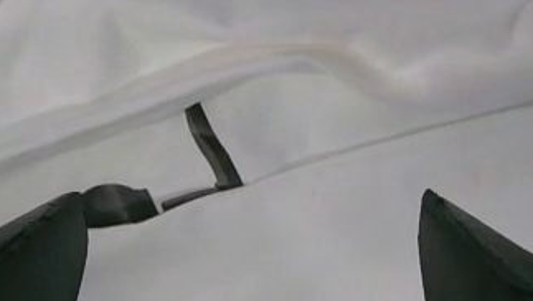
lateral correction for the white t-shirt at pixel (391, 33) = 5.0 cm right.
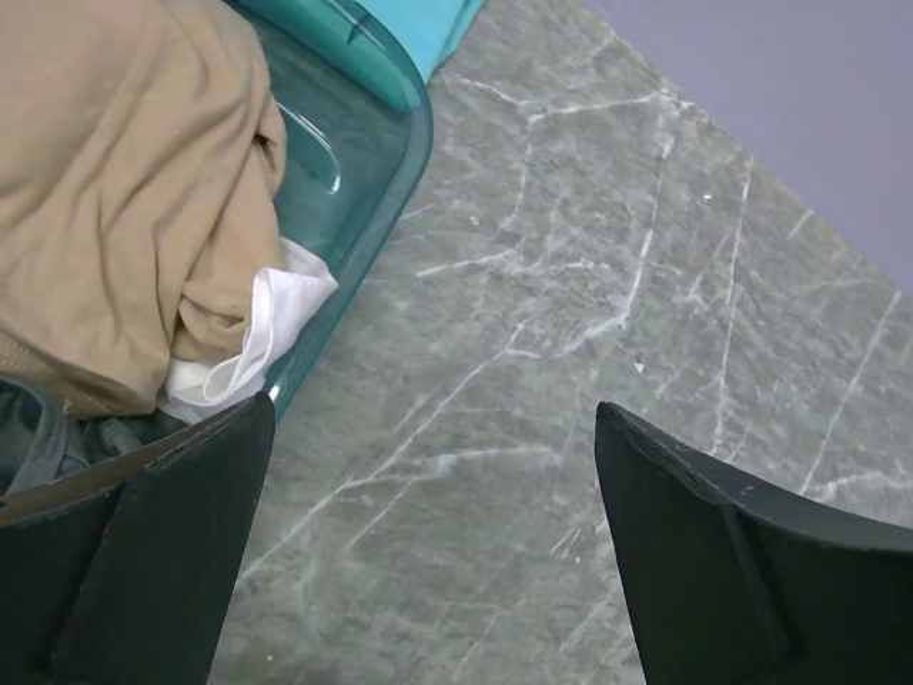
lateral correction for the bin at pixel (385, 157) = 4.7 cm left.
